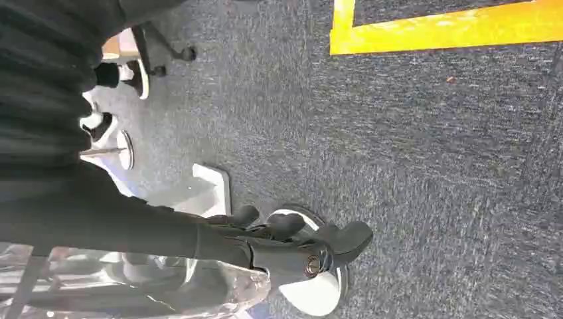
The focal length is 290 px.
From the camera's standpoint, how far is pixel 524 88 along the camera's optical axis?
1.074 ft

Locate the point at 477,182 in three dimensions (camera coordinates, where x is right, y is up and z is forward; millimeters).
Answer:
(260, -28, 380)

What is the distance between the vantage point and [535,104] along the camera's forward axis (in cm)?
32.3

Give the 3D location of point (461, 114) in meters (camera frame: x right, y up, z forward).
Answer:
(0.237, 0.062, 0.376)

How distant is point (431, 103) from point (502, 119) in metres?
0.085

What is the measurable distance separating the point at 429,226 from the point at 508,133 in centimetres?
16.8

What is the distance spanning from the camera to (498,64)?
339 millimetres

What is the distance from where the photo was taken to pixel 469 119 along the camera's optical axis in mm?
371

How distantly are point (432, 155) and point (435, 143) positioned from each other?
0.018 m

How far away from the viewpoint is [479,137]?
1.204 ft

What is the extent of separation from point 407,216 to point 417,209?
0.023 m

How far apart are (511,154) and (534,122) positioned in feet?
0.141

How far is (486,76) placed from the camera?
0.349m

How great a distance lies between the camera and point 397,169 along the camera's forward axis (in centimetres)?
45.3

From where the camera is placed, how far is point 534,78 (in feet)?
1.049

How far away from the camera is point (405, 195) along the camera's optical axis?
0.452 meters

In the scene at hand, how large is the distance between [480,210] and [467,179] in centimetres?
4.4

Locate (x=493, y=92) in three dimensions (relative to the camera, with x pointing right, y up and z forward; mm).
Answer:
(259, 84, 348)
